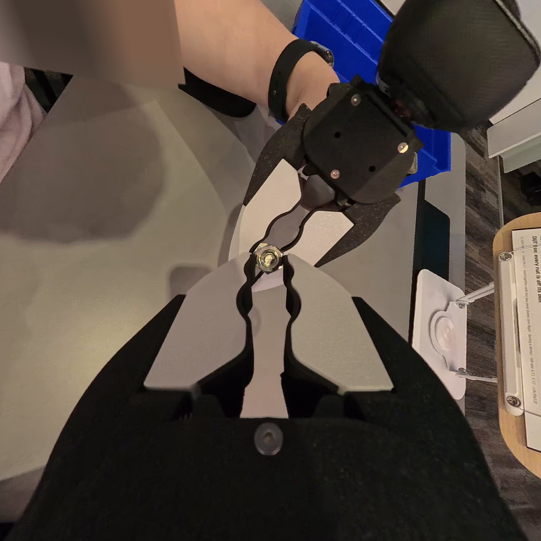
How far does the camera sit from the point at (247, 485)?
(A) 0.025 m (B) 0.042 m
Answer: (B)
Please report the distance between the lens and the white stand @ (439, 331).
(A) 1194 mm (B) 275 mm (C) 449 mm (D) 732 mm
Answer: (C)
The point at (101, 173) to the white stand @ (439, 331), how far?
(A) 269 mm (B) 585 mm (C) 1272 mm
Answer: (B)
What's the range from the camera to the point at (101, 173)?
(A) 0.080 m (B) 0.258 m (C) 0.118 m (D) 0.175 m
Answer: (B)
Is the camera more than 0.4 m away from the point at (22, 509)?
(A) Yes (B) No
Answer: (B)
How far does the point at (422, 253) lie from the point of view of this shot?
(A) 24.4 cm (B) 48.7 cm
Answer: (B)
